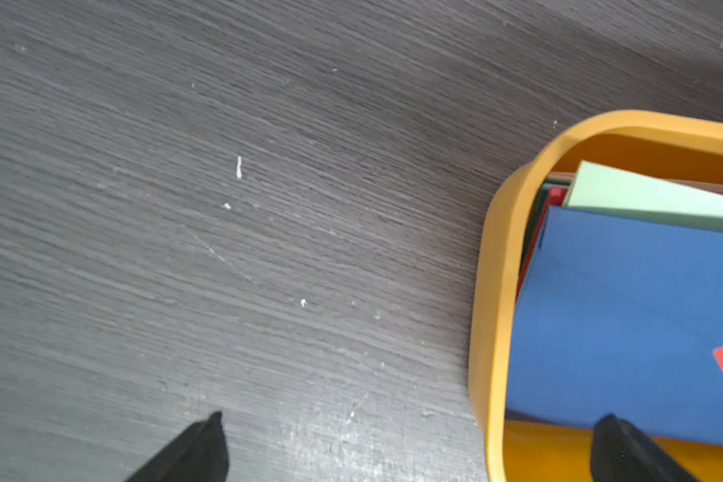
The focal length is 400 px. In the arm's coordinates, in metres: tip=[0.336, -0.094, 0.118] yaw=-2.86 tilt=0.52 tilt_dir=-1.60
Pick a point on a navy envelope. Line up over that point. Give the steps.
Navy envelope: pixel (655, 347)
Spot straight below the gripper: (362, 335)
Offset right in the image ≈ 0.115 m
Offset up in the image ≈ 0.003 m
Image right, in the arm's axes = (cos(yaw), sin(yaw)) = (cos(-2.86), sin(-2.86)) = (-0.961, -0.278)
Image up, in the arm's axes = (-sin(yaw), cos(yaw)) = (0.278, -0.961)
Move = offset right × image right + offset up × image up = 0.115 × (-0.961, -0.278) + 0.003 × (0.278, -0.961) = (-0.110, -0.035) m
Target = tip + move = (0.336, -0.094) + (-0.110, -0.035) = (0.226, -0.129) m
Distance to move = √((-0.110)² + (-0.035)²) = 0.115 m
Already lined up (within 0.02 m)? 0.115 ≥ 0.02, so no
